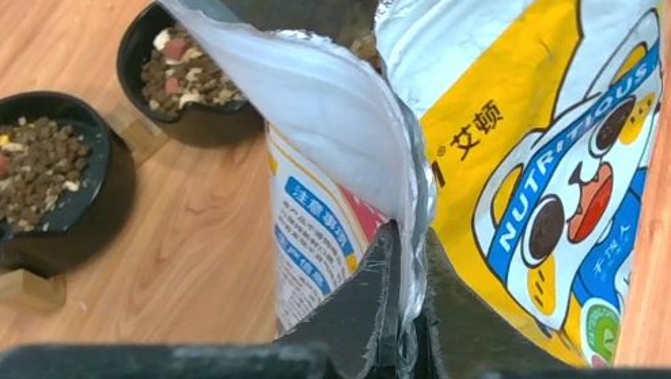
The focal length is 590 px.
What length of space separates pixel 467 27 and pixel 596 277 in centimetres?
13.4

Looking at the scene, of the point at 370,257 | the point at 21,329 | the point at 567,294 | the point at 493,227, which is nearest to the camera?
the point at 370,257

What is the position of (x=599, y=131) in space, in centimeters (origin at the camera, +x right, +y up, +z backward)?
(8.7, 1.9, -18.3)

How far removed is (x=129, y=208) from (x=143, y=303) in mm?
70

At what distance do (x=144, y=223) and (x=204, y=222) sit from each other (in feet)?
0.14

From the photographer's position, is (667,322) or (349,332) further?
(667,322)

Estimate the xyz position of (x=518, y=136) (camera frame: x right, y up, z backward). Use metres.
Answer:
(0.050, 0.014, -0.156)

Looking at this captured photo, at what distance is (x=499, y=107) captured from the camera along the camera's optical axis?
14.7 centimetres

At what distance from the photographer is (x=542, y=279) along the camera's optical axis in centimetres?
18.9

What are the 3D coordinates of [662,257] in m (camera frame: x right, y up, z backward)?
(0.218, -0.046, -0.368)

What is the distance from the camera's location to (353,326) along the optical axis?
0.283ft

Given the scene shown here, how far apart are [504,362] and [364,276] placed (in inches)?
1.61

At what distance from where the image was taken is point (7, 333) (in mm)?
428

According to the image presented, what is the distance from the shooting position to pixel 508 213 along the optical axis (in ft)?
0.54

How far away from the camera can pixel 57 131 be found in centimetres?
45.2

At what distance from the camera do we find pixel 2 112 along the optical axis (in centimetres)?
44.6

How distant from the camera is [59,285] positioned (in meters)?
0.43

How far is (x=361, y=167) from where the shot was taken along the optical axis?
122 millimetres

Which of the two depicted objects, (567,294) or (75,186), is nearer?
(567,294)

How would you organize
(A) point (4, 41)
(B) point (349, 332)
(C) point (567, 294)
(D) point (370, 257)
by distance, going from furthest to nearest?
(A) point (4, 41), (C) point (567, 294), (D) point (370, 257), (B) point (349, 332)

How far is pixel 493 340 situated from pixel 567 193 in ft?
0.39

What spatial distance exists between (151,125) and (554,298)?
1.120 ft

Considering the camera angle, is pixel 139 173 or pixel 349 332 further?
pixel 139 173
